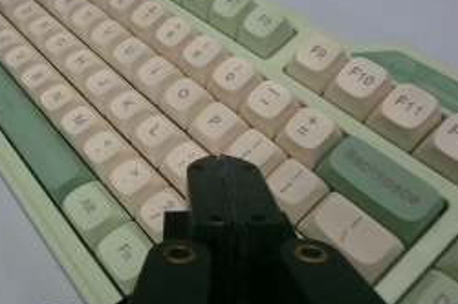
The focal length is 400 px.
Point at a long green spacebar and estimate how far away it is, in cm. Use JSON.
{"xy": [54, 162], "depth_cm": 15.8}
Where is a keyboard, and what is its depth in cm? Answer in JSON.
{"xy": [121, 66], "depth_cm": 17.8}
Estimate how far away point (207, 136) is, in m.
0.149
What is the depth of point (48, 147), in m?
0.162
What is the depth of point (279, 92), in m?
0.147
